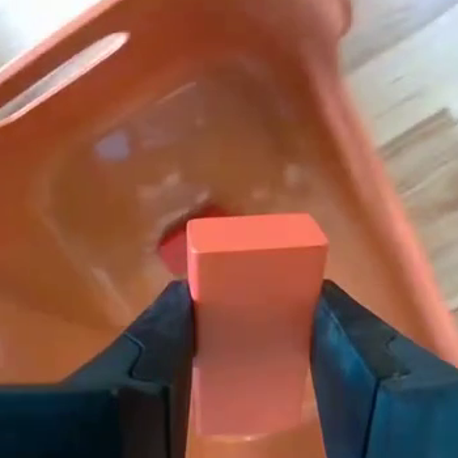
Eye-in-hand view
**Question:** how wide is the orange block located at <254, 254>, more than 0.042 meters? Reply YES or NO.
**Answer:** NO

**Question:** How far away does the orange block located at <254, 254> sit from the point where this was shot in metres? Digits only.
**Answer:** 0.084

